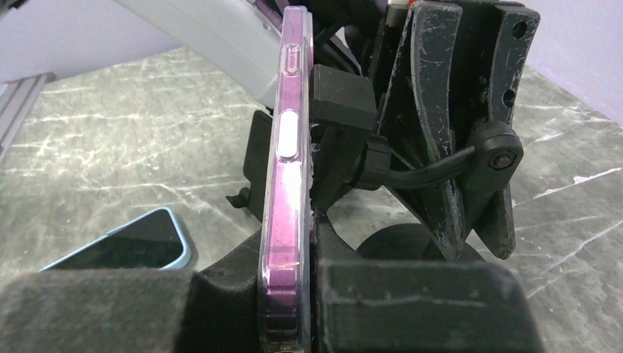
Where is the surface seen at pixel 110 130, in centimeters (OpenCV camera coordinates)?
(-27.8, -6.4, 45.2)

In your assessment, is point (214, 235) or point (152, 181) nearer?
point (214, 235)

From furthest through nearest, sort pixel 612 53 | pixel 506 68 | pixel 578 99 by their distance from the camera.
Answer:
pixel 578 99 → pixel 612 53 → pixel 506 68

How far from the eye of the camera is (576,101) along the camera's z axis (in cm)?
36.9

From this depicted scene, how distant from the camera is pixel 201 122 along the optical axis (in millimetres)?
436

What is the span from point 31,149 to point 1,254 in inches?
7.03

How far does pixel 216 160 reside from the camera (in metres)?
0.38

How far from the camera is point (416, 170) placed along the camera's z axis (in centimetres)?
16.8

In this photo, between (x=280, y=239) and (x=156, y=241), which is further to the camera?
(x=156, y=241)

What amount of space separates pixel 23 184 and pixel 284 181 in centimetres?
46.6

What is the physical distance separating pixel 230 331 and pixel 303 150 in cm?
5.8

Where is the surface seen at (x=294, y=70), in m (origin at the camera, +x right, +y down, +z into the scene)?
(-0.006, -0.038, 0.116)

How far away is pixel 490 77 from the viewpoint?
160 mm

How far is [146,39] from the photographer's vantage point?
23.14 inches

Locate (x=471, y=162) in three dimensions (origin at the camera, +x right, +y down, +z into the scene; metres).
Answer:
(0.073, -0.007, 0.148)

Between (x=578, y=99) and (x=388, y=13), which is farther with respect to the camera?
(x=578, y=99)

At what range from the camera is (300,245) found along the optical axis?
7.5 cm

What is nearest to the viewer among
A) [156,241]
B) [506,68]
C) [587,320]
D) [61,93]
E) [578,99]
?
[506,68]

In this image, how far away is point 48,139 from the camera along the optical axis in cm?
45.7

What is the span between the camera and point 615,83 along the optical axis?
0.34 m

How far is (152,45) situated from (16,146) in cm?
27.2

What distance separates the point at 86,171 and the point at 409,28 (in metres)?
0.41

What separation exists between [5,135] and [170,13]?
44.1cm
